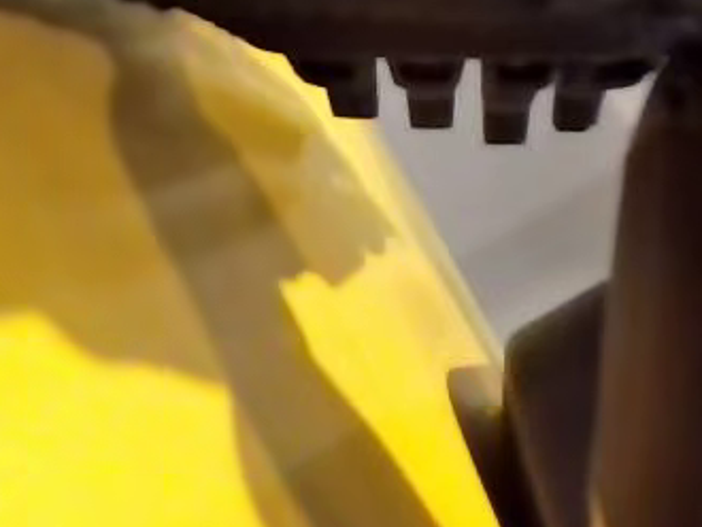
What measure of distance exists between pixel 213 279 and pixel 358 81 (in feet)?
0.132

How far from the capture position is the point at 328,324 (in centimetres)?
9.5

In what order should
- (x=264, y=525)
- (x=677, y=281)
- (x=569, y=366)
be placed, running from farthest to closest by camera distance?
1. (x=569, y=366)
2. (x=264, y=525)
3. (x=677, y=281)

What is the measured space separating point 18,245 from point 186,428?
2.1 centimetres

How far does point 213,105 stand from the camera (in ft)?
0.316

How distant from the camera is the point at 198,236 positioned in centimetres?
7.8

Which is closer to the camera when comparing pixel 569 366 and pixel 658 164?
pixel 658 164

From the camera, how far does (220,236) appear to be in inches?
3.22

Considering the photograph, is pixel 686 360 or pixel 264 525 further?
pixel 264 525

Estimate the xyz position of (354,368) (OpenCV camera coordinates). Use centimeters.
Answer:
(0.1, 1.5, 9.5)

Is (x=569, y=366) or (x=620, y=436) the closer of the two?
(x=620, y=436)

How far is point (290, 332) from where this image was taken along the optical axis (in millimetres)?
84

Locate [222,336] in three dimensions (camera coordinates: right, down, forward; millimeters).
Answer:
(-13, 7, 71)

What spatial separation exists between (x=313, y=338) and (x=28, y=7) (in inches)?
1.97

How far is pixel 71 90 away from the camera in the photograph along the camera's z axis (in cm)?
7.0

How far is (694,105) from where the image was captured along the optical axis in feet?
0.139

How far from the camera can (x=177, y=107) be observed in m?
0.087

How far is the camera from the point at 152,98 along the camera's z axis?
8.3cm

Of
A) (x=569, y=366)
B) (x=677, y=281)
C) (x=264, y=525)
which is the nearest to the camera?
(x=677, y=281)

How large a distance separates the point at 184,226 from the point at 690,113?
55mm

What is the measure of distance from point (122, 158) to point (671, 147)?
5.6cm

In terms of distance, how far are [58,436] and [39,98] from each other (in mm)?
31

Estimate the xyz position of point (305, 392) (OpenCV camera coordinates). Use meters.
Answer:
(-0.005, 0.015, 0.081)
